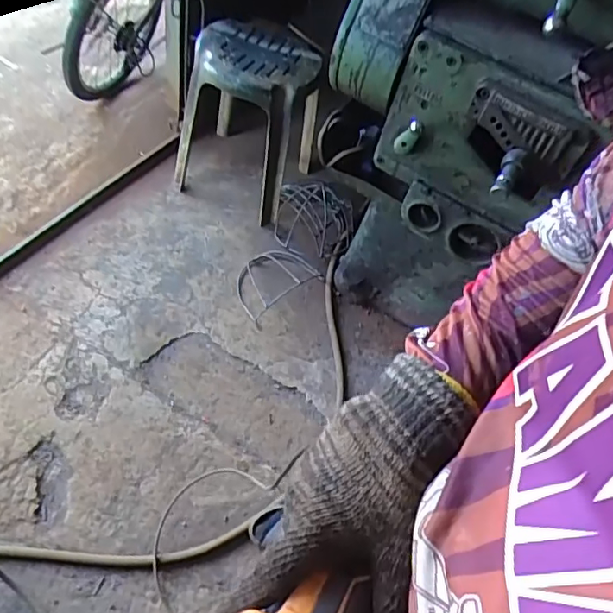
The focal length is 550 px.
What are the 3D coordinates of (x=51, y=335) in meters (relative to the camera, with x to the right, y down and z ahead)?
(-0.626, 0.071, 1.341)

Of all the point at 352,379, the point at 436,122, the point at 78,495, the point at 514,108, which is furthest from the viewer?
the point at 352,379

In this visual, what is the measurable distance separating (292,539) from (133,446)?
1001 millimetres

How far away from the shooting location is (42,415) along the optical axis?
1.230 m

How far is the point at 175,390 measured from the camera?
1.321 metres

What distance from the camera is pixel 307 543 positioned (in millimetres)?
314

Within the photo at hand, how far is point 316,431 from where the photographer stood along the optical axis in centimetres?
130.7

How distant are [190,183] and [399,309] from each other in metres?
0.730

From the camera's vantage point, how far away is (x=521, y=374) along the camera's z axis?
0.297 m

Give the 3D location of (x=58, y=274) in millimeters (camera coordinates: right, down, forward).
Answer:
(-647, -82, 1424)

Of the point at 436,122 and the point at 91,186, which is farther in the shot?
the point at 91,186

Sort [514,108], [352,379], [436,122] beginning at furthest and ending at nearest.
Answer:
[352,379] → [436,122] → [514,108]

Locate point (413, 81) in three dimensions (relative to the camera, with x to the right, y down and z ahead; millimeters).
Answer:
(196, -414, 1006)

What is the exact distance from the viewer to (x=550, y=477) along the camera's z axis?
25.4 cm

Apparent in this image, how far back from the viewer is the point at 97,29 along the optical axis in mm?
1624

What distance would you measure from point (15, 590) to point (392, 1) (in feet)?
4.262

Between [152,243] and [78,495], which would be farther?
[152,243]

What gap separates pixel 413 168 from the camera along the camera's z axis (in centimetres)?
110.2

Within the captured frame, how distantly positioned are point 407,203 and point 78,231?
2.978 ft

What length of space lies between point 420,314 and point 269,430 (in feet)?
1.748

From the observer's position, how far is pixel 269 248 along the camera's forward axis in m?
1.564

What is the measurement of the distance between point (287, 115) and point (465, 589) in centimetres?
127.9

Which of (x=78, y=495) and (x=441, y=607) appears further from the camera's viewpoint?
(x=78, y=495)
